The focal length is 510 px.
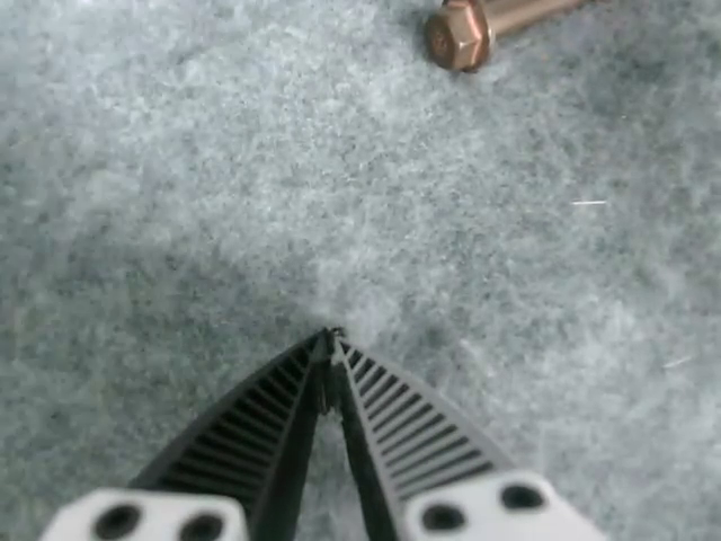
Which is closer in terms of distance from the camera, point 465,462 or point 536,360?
point 465,462

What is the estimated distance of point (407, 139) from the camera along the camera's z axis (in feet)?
0.43

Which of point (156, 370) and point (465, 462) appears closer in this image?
point (465, 462)

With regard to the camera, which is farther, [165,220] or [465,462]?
[165,220]

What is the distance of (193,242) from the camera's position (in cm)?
12.3

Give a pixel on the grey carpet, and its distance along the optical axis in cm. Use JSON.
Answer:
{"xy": [170, 169], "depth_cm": 12.3}

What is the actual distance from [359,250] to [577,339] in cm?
6.1

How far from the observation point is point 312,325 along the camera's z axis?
0.13 metres

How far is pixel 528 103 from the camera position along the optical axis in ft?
0.44

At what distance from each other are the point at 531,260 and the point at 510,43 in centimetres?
5.7

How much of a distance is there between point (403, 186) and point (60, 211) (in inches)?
3.24

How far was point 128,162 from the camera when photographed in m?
0.12

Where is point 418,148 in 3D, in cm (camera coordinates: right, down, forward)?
(1.5, -3.1, 13.0)

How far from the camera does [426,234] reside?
13.0 centimetres

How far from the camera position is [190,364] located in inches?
4.84

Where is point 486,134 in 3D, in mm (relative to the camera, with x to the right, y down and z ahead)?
(33, -35, 132)

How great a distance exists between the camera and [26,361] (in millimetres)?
118

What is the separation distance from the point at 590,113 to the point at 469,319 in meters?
0.06
